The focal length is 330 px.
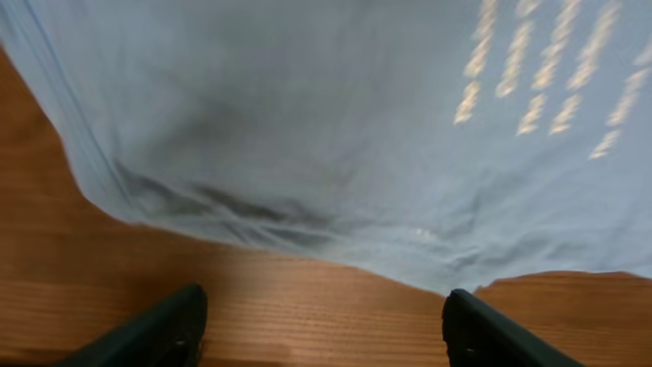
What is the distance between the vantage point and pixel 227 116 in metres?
0.177

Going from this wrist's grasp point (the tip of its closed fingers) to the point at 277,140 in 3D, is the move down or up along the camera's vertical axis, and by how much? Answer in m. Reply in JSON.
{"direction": "up", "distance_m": 0.058}

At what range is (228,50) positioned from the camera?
0.163 m

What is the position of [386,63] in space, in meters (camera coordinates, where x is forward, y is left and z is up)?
(0.170, -0.030, 0.062)

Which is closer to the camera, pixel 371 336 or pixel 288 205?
pixel 288 205

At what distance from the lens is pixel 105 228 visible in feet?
0.661

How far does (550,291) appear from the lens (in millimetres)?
242

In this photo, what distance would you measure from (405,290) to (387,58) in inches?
6.14

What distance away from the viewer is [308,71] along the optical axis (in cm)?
16.9

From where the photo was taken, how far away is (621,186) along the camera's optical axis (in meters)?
0.207

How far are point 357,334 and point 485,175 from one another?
14.9cm

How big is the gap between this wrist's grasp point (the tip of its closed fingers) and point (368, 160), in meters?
0.110

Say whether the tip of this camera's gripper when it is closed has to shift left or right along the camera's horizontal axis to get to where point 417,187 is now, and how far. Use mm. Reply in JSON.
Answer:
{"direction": "right", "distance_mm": 55}

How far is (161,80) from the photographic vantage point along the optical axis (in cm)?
16.7

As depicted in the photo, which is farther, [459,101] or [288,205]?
[288,205]

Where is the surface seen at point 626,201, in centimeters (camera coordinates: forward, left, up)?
(21.2, -19.4, -1.1)

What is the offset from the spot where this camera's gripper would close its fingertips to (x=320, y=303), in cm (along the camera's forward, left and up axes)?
(14.0, 0.4, -5.1)

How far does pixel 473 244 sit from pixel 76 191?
9.74 inches

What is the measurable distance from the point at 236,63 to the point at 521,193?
184 mm

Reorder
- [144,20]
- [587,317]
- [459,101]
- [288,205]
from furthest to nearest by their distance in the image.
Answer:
[587,317] → [288,205] → [459,101] → [144,20]

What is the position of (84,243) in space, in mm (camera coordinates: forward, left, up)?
(205, 152, -37)

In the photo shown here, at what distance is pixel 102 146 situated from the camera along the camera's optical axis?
0.591ft

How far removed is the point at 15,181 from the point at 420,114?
231 mm

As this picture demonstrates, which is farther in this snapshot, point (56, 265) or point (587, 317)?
point (587, 317)

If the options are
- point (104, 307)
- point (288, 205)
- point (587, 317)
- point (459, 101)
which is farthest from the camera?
point (587, 317)

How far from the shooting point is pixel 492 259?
0.227 metres

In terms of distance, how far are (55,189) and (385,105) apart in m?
0.194
